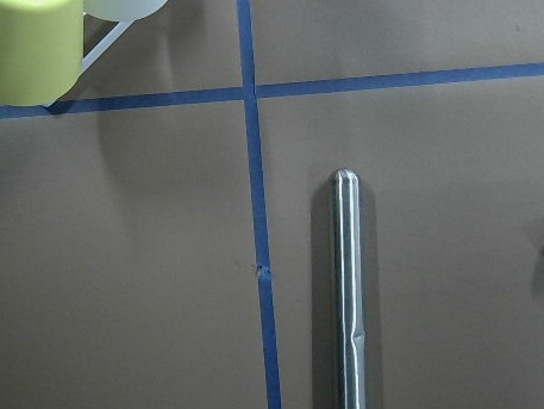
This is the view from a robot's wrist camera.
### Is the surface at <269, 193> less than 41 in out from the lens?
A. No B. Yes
B

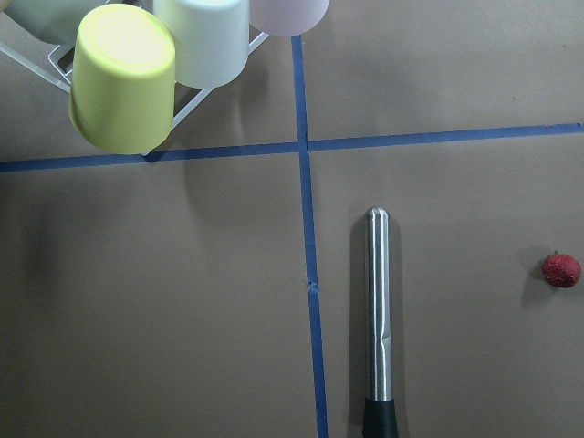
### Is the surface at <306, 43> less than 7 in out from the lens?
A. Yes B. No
B

